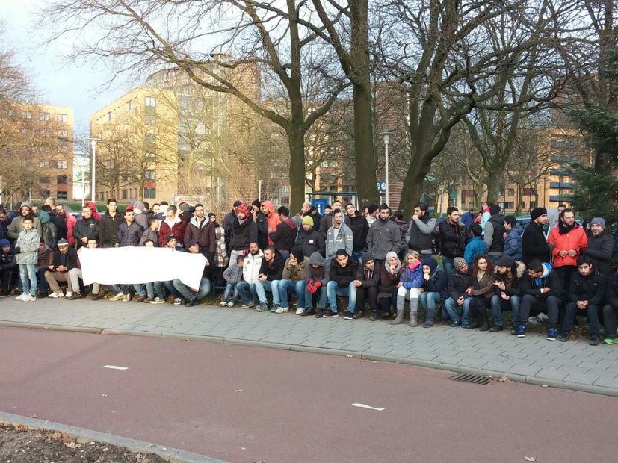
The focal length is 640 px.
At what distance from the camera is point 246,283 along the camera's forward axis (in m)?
12.5

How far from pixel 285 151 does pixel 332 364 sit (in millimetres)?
34081

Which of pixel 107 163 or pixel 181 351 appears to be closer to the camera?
pixel 181 351

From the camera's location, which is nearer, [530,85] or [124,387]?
[124,387]

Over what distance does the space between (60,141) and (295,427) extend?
3011cm

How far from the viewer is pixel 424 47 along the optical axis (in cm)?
1592

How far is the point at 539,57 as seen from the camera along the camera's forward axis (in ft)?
51.1

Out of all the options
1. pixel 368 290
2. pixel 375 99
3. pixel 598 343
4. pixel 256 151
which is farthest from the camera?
pixel 256 151

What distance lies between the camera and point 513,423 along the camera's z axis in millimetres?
5866

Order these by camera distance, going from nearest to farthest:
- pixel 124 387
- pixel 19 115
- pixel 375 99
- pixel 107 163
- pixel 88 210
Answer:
pixel 124 387 → pixel 88 210 → pixel 375 99 → pixel 19 115 → pixel 107 163

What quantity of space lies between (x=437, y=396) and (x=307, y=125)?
47.8 ft

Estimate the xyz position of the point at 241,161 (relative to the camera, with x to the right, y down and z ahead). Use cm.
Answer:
(-448, -467, 4314)

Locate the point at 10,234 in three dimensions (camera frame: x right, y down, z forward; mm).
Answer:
(-6768, 76, 14830)

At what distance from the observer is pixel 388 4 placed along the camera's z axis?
16.4 m

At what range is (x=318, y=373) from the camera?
7.88m

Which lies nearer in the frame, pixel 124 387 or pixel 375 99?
pixel 124 387

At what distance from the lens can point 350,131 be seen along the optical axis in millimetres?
32538

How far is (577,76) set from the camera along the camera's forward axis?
595 inches

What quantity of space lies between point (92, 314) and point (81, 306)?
3.81 feet

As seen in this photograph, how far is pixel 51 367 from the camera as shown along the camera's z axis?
8.29m

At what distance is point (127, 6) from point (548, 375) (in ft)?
49.7

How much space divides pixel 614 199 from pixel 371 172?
8696 millimetres

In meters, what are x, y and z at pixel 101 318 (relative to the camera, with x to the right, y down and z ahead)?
(-3.76, 1.58, 11.81)
